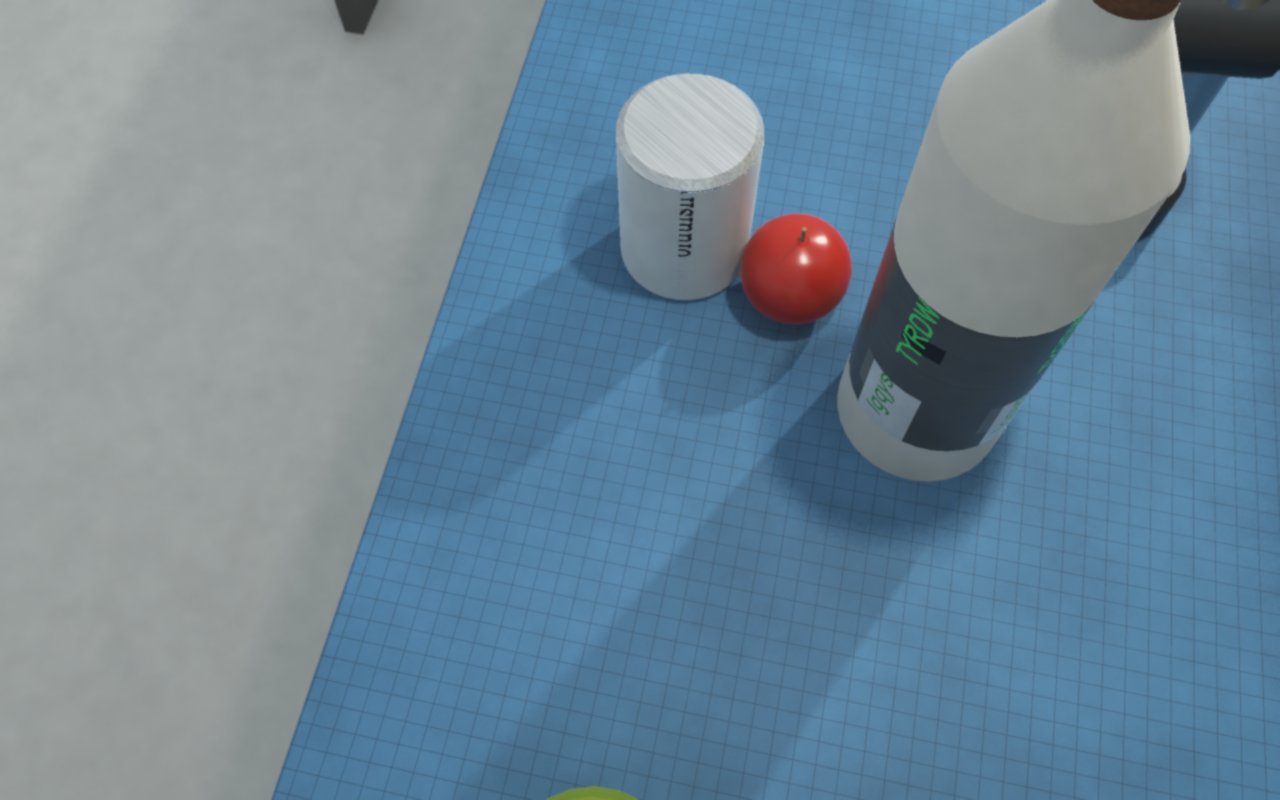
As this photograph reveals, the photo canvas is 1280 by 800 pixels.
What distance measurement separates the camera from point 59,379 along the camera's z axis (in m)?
1.679

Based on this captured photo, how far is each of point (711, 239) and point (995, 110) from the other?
22.2cm

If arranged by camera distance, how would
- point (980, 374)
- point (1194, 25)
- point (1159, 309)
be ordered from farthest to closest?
point (1159, 309) → point (1194, 25) → point (980, 374)

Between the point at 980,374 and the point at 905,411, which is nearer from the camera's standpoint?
the point at 980,374

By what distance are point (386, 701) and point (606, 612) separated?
4.50 inches

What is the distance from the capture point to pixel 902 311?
1.531 feet

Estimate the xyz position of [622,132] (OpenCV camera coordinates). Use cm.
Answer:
(-0.9, -13.2, 54.4)

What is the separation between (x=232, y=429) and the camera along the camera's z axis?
163.9 cm

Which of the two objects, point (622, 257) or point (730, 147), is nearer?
point (730, 147)

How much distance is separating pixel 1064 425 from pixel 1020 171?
26.4 cm

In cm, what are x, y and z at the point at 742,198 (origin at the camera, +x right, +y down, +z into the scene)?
(5.2, -10.2, 55.6)

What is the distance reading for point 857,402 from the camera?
21.93 inches

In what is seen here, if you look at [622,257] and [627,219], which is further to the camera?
[622,257]

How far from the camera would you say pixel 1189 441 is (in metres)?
0.587

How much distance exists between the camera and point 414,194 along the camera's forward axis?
1.825m

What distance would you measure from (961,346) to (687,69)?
1.083 feet

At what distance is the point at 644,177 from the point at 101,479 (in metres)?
1.349

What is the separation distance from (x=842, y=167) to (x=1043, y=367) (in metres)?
0.233

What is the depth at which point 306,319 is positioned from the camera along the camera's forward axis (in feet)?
5.648

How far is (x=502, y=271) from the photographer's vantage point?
0.638m

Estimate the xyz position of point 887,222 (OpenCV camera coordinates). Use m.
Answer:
(0.147, -0.105, 0.651)

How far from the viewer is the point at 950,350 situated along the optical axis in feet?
1.508

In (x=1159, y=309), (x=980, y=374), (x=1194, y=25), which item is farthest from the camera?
(x=1159, y=309)
